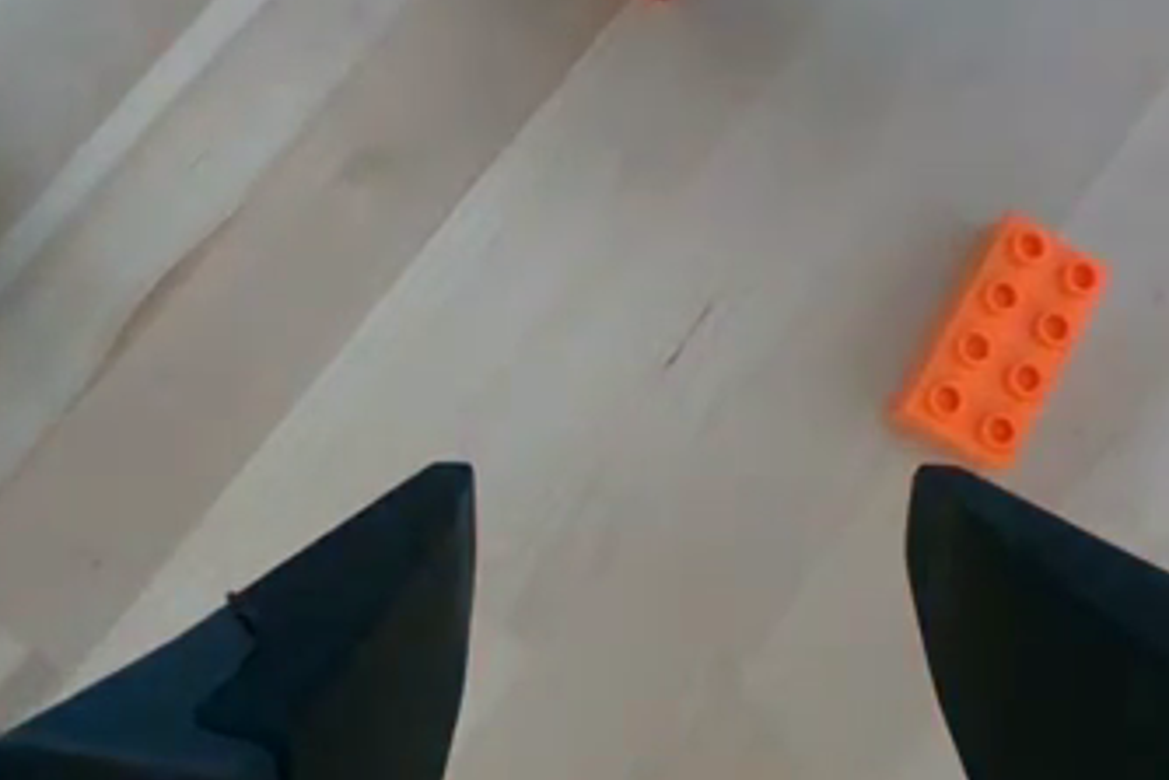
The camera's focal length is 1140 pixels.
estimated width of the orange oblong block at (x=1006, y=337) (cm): 3.4
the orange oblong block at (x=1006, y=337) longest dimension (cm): 6.6
